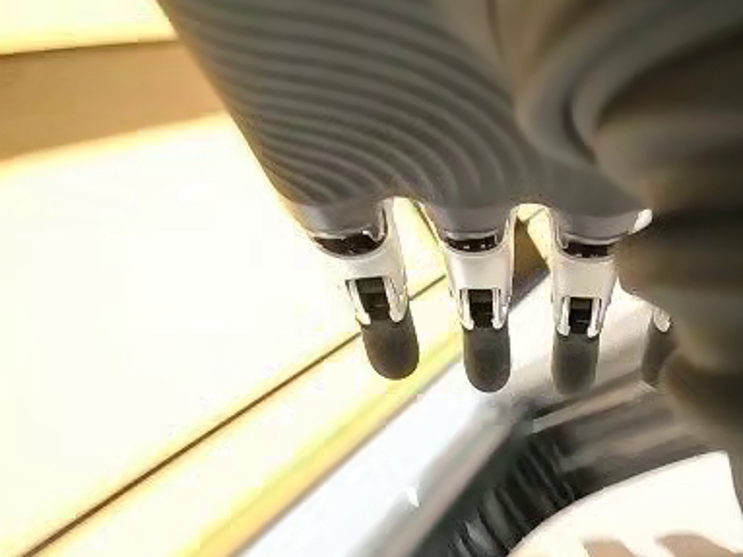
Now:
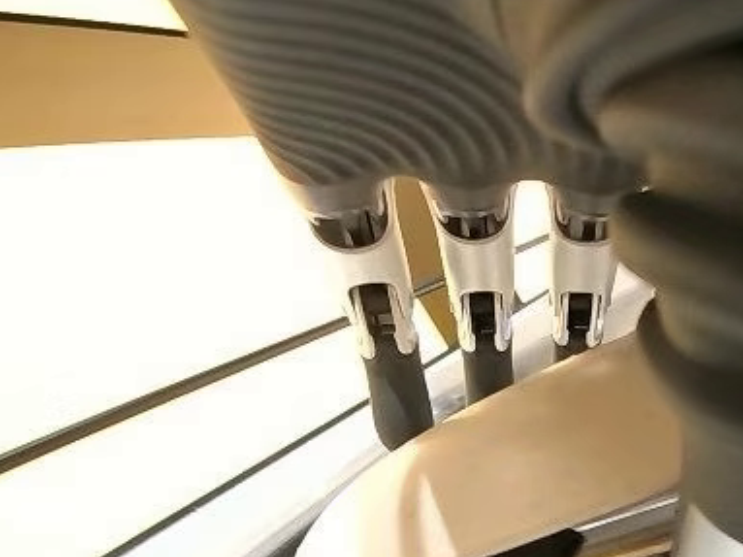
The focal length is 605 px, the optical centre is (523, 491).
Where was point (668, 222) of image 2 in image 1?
on the gripper
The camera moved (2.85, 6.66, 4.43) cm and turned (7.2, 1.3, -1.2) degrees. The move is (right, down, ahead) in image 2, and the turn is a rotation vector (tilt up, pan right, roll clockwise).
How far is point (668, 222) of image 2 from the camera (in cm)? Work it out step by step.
Same point in image 1: it moves with the camera, so can't triangulate
Depth ≈ 5.4 cm
